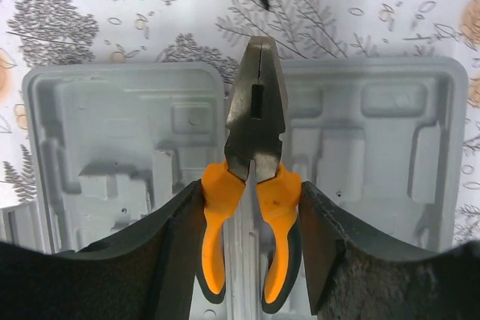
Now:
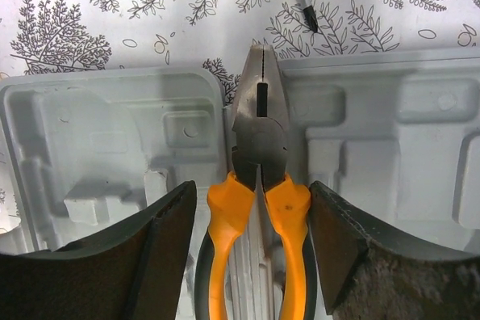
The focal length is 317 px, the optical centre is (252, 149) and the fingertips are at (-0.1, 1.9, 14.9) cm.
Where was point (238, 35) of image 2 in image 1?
[206, 14]
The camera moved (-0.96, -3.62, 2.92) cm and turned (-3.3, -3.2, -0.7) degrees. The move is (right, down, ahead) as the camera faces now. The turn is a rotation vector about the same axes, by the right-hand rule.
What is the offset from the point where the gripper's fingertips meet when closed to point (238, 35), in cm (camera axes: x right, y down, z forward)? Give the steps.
Match in image 1: (206, 14)
Lens distortion: small
Without the rotation = (206, 14) rotated by (3.3, 3.2, 0.7) degrees = (225, -8)
Shift in y = -8 − 35 = -43 px
Pixels from centre = -8 − 149 = -157 px
Depth = (focal length × move down − pixels from centre × move ahead) ÷ shift = (317 × (-3.62) − (-157) × 2.92) ÷ (-43) = (-1147.54 − (-458.44)) ÷ (-43) = -689.1 ÷ (-43) = 16.0 cm
Right of the camera = (x − centre x) × depth ÷ focal length = (238 − 252) × 16.0 ÷ 317 = -0.7 cm
Down from the camera = (y − centre y) × depth ÷ focal length = (35 − 149) × 16.0 ÷ 317 = -5.8 cm
From the fingertips = (right, down, depth) − fingertips = (-0.7, -5.8, 16.0) − (-0.1, 1.9, 14.9) = (-0.6, -7.7, 1.1) cm
If I closed now, would that point be between the fingertips? no
